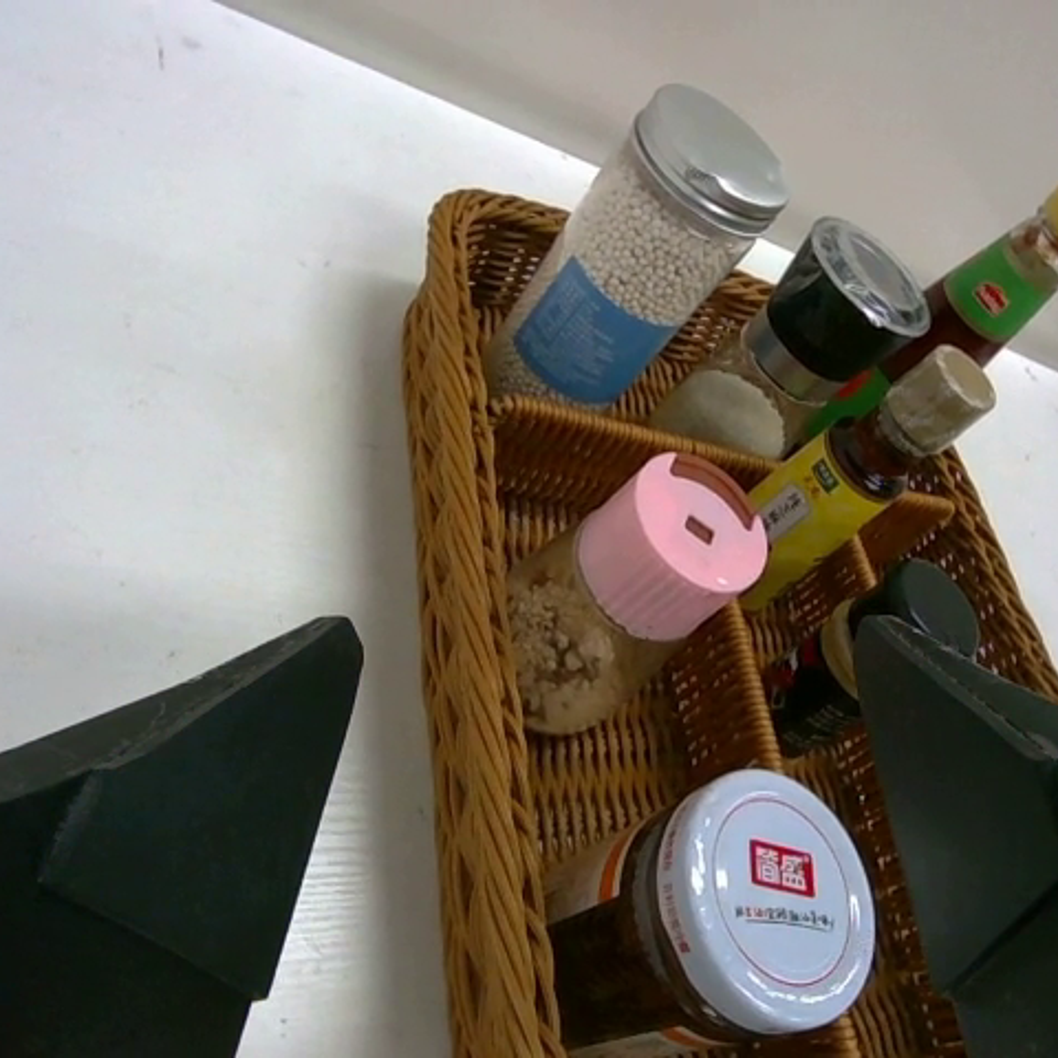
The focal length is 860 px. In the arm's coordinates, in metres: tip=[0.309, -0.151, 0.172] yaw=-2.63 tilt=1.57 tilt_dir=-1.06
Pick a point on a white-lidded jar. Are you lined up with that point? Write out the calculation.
White-lidded jar: at (693, 188)
Spot straight below the gripper: (338, 886)
Offset right in the image ≈ 0.030 m
Offset up in the image ≈ 0.182 m
Image right, in the arm's axes = (cos(yaw), sin(yaw)) = (cos(-2.63), sin(-2.63)) = (-0.872, -0.490)
Image up, in the arm's axes = (-sin(yaw), cos(yaw)) = (0.490, -0.872)
Move = offset right × image right + offset up × image up = 0.030 × (-0.872, -0.490) + 0.182 × (0.490, -0.872) = (0.063, -0.173) m
New position = tip + move = (0.309, -0.151) + (0.063, -0.173) = (0.372, -0.324) m
Distance to move = √(0.063² + (-0.173)²) = 0.184 m
Lined up (within 0.02 m)? 0.184 ≥ 0.02, so no
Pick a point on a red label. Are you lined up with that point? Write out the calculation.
Red label: at (781, 869)
Spot straight below the gripper: (338, 886)
Offset right in the image ≈ 0.084 m
Offset up in the image ≈ -0.009 m
Image right, in the arm's axes = (cos(yaw), sin(yaw)) = (cos(-2.63), sin(-2.63)) = (-0.872, -0.490)
Image up, in the arm's axes = (-sin(yaw), cos(yaw)) = (0.490, -0.872)
Move = offset right × image right + offset up × image up = 0.084 × (-0.872, -0.490) + (-0.009) × (0.490, -0.872) = (-0.078, -0.033) m
New position = tip + move = (0.309, -0.151) + (-0.078, -0.033) = (0.231, -0.184) m
Distance to move = √((-0.078)² + (-0.033)²) = 0.085 m
Lined up (within 0.02 m)? 0.085 ≥ 0.02, so no
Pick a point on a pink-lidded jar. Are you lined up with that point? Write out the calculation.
Pink-lidded jar: at (605, 605)
Spot straight below the gripper: (338, 886)
Offset right in the image ≈ 0.039 m
Offset up in the image ≈ 0.064 m
Image right, in the arm's axes = (cos(yaw), sin(yaw)) = (cos(-2.63), sin(-2.63)) = (-0.872, -0.490)
Image up, in the arm's axes = (-sin(yaw), cos(yaw)) = (0.490, -0.872)
Move = offset right × image right + offset up × image up = 0.039 × (-0.872, -0.490) + 0.064 × (0.490, -0.872) = (-0.003, -0.075) m
New position = tip + move = (0.309, -0.151) + (-0.003, -0.075) = (0.306, -0.226) m
Distance to move = √((-0.003)² + (-0.075)²) = 0.075 m
Lined up (within 0.02 m)? 0.075 ≥ 0.02, so no
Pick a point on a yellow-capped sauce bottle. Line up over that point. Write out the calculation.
Yellow-capped sauce bottle: at (845, 474)
Spot straight below the gripper: (338, 886)
Offset right in the image ≈ 0.125 m
Offset up in the image ≈ 0.136 m
Image right, in the arm's axes = (cos(yaw), sin(yaw)) = (cos(-2.63), sin(-2.63)) = (-0.872, -0.490)
Image up, in the arm's axes = (-sin(yaw), cos(yaw)) = (0.490, -0.872)
Move = offset right × image right + offset up × image up = 0.125 × (-0.872, -0.490) + 0.136 × (0.490, -0.872) = (-0.042, -0.180) m
New position = tip + move = (0.309, -0.151) + (-0.042, -0.180) = (0.267, -0.331) m
Distance to move = √((-0.042)² + (-0.180)²) = 0.185 m
Lined up before the move (within 0.02 m)? 0.185 ≥ 0.02, so no
